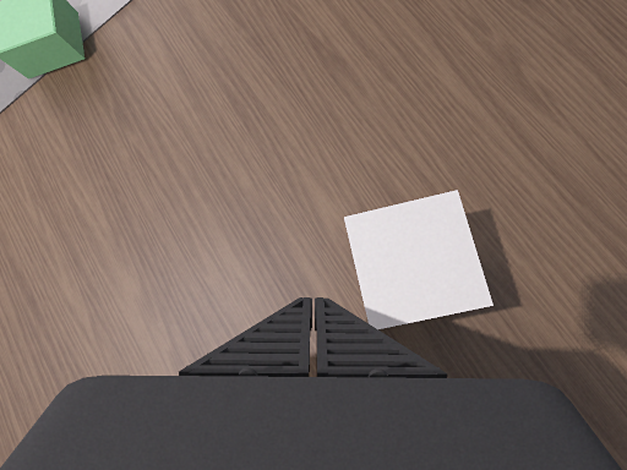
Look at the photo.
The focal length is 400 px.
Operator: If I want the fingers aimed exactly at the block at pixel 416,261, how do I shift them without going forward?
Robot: 0.044 m to the right and 0.012 m up to line up with the block at pixel 416,261.
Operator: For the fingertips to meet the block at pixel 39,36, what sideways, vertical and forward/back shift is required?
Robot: 0.174 m to the left, 0.105 m up and 0.145 m forward, gripper frame.
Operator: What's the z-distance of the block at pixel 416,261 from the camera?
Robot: Somewhere near 0.170 m.
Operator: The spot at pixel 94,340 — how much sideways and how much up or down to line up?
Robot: 0.129 m to the left and 0.062 m down.
